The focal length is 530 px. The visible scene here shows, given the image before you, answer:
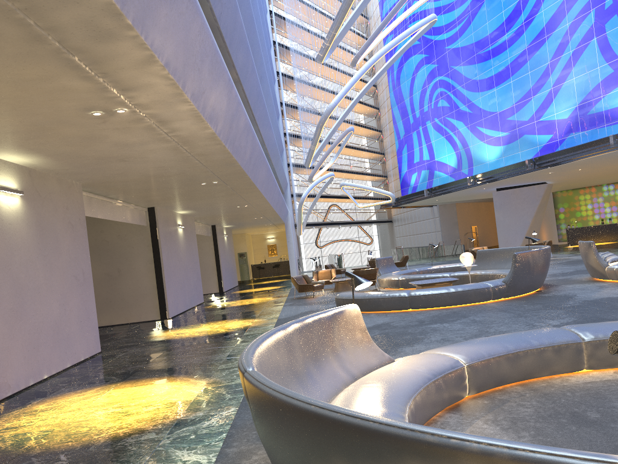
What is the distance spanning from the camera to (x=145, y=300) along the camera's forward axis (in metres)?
16.3

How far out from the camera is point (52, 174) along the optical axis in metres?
9.60

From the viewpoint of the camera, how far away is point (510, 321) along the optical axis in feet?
28.7

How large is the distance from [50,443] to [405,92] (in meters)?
38.5

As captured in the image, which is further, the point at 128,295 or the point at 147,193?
the point at 128,295

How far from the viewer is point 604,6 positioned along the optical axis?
2291 centimetres

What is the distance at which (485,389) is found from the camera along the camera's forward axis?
4.98 meters

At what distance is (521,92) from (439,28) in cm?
929

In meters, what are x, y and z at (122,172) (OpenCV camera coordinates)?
(-3.57, -1.49, 10.23)

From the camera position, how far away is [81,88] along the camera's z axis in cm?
546

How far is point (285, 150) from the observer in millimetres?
45235

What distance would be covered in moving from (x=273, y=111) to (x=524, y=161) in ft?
42.4

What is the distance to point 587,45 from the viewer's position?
23946 mm

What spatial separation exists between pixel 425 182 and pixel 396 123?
20.1ft

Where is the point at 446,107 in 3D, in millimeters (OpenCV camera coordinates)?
(8998, -9285, 34901)

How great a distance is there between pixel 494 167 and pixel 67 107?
93.7 ft

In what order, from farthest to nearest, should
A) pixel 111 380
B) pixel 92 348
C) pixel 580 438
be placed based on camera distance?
pixel 92 348, pixel 111 380, pixel 580 438

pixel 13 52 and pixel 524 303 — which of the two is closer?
pixel 13 52

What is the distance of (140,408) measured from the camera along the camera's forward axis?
238 inches

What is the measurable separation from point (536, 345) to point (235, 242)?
116ft

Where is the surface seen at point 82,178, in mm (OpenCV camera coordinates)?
(-4379, -1389, 10363)

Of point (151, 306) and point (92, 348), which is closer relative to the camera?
point (92, 348)

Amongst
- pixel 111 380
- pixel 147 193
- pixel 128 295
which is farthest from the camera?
pixel 128 295
